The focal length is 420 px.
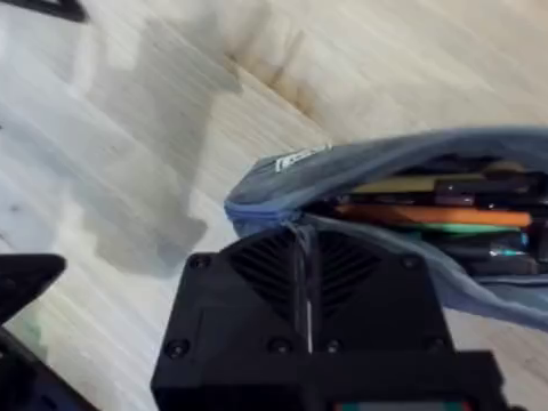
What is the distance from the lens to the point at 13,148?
34.7 centimetres

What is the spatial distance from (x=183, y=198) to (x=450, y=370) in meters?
0.26

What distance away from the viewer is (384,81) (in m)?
0.28

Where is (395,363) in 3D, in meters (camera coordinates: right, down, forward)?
(0.029, 0.038, 0.099)

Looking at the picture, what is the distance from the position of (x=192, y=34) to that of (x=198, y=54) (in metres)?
0.01

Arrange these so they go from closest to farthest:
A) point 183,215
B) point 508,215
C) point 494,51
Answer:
1. point 508,215
2. point 494,51
3. point 183,215

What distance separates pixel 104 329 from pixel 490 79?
0.34 metres

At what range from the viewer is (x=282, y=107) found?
0.30 meters

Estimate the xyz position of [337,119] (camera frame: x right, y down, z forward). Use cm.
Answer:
(4.5, -6.1, 29.3)

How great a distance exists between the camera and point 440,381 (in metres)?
0.09

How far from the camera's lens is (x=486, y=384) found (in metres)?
0.09

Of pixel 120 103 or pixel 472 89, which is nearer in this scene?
pixel 472 89

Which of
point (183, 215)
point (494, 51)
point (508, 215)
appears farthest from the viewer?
point (183, 215)

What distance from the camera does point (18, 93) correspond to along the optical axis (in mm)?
342

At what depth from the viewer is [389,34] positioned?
281mm

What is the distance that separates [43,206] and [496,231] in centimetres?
33.1

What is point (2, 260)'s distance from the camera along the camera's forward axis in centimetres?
16.6

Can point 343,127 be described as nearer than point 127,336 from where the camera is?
Yes

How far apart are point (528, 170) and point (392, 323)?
0.512 ft

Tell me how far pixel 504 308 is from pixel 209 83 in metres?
0.24

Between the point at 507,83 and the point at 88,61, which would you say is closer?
the point at 507,83

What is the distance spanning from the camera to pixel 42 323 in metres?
0.36

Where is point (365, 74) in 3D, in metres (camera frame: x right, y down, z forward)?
(0.064, -0.091, 0.286)
